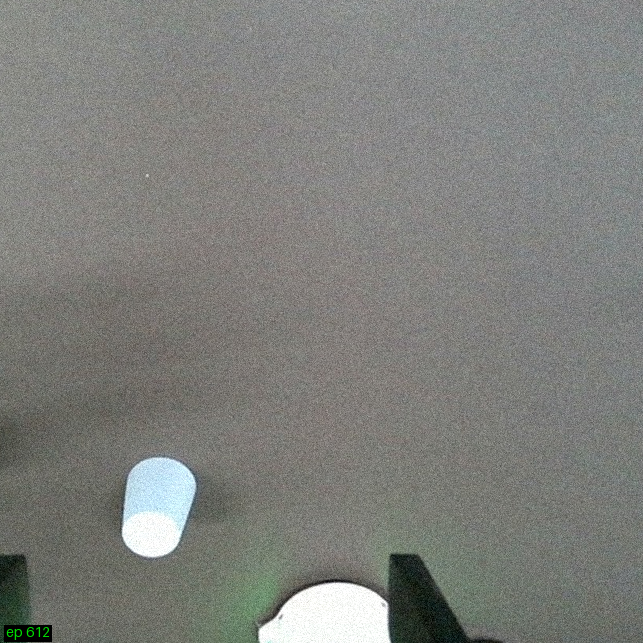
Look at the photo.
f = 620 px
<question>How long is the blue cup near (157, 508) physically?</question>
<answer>11 cm</answer>
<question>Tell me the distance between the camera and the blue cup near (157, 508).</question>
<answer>60 cm</answer>
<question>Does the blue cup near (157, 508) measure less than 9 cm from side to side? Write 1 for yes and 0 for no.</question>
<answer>1</answer>
